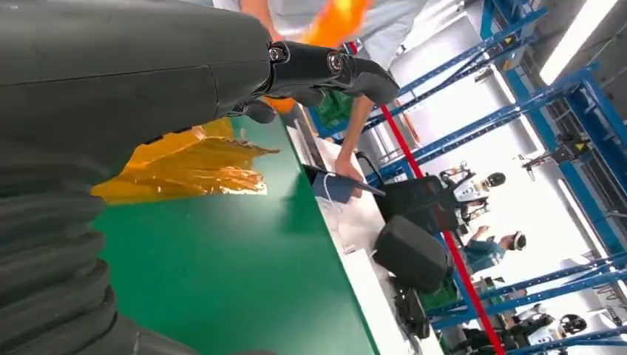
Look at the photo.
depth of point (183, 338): 34.3 centimetres
